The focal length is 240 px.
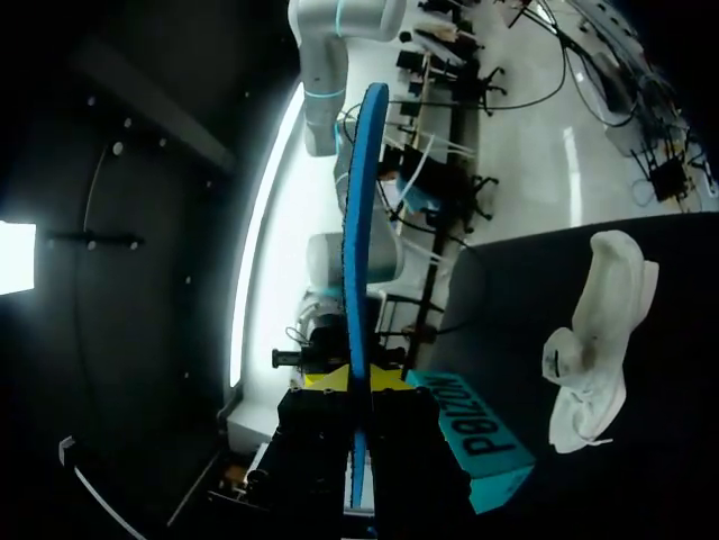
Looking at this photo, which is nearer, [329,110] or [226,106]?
[329,110]

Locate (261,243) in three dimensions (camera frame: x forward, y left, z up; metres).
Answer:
(3.122, 1.394, 0.459)

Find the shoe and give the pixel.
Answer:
(595,326)

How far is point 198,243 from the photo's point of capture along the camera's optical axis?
2.670 m

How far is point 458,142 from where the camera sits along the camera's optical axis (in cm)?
299.2

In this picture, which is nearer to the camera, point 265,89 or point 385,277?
point 385,277

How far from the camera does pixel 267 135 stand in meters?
2.677

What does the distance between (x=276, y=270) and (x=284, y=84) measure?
2.877 metres

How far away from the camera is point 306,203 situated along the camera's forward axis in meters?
3.083

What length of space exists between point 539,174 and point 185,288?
3.934m

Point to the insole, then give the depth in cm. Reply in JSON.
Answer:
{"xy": [362, 224], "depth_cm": 7.8}

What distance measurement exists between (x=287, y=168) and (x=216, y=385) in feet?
11.661

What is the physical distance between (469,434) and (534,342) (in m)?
0.210

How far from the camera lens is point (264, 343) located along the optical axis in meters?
3.211

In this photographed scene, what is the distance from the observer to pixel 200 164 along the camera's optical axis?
2128 mm

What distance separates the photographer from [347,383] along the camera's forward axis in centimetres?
9.3

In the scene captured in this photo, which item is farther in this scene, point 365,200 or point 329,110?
point 329,110

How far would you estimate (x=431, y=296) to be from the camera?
10.450 feet

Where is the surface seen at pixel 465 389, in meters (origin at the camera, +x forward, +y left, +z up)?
(0.505, -0.265, -0.285)
